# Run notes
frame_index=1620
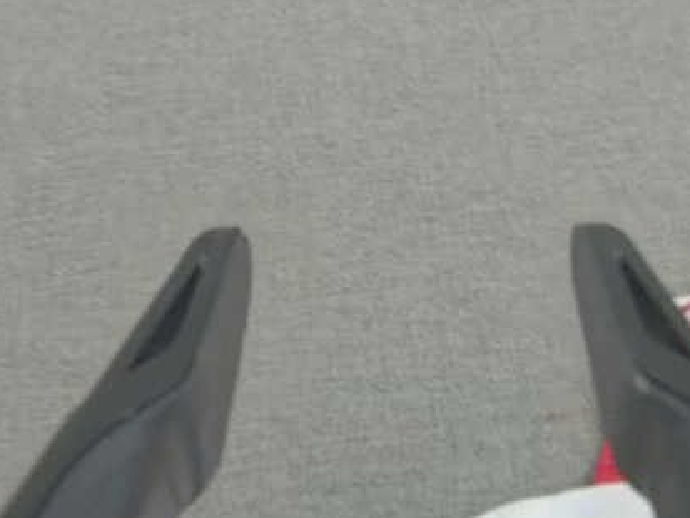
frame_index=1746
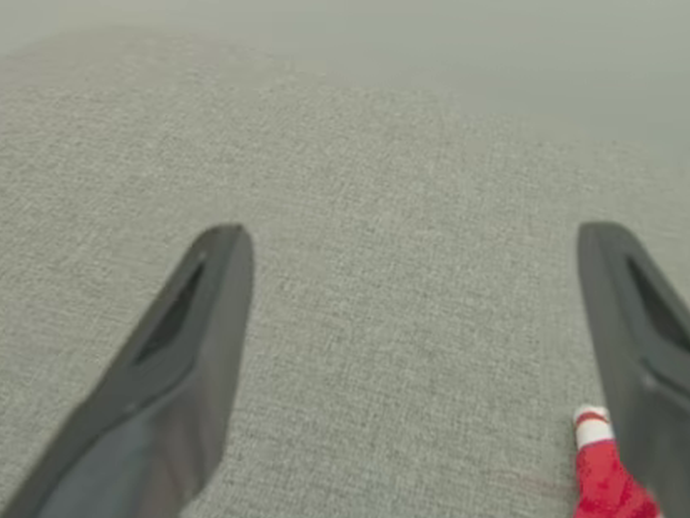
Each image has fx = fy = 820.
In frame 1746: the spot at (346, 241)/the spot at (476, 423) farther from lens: The spot at (346, 241)
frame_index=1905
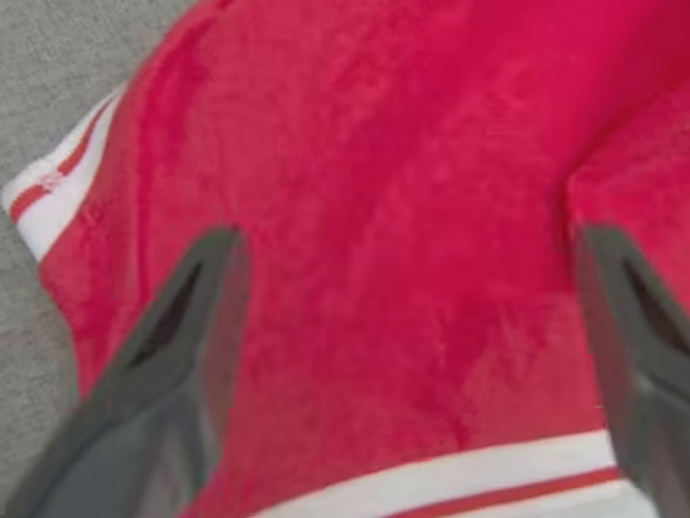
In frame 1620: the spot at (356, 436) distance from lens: 0.229 m
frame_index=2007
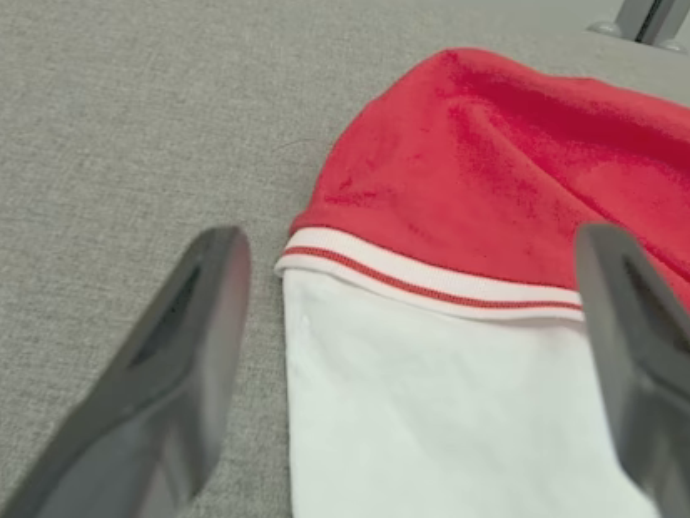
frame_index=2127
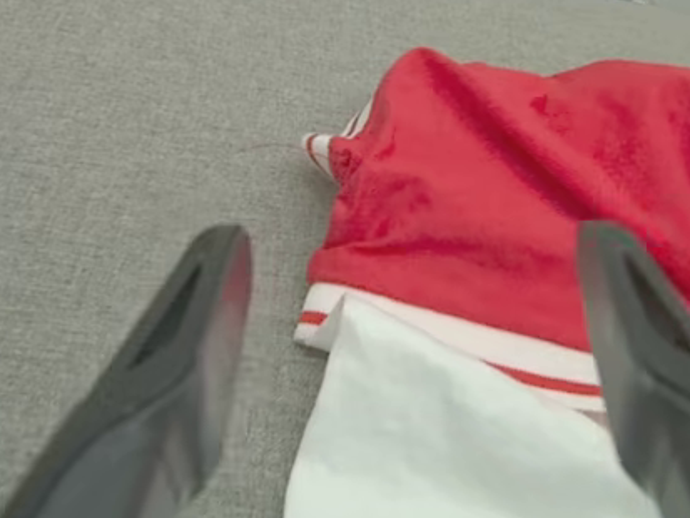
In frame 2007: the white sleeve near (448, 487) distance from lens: 0.212 m
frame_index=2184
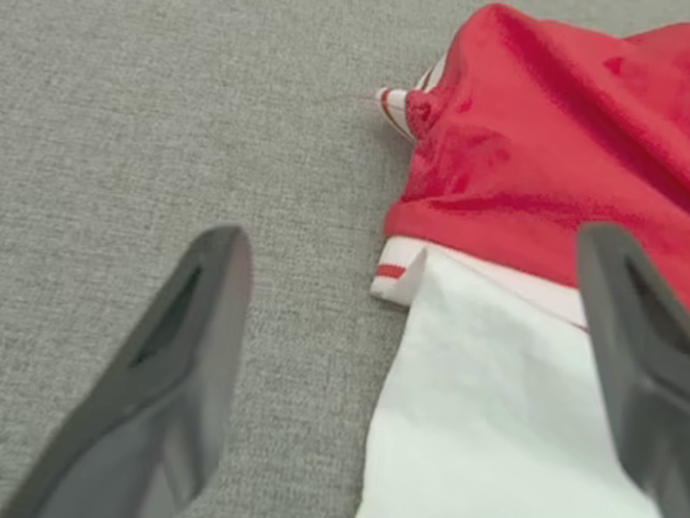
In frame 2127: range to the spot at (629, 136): 0.253 m
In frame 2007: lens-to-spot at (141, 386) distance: 0.083 m
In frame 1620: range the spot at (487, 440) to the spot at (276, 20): 0.171 m
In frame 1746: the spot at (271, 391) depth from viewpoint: 0.254 m
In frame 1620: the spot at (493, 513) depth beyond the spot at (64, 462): 0.141 m
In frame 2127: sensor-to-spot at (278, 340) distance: 0.217 m
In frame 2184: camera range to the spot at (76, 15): 0.275 m
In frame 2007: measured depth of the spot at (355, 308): 0.240 m
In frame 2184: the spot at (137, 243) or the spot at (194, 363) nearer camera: The spot at (194, 363)
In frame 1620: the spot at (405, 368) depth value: 0.237 m
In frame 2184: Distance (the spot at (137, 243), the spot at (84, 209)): 0.018 m
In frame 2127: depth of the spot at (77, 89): 0.275 m
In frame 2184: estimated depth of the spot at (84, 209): 0.219 m
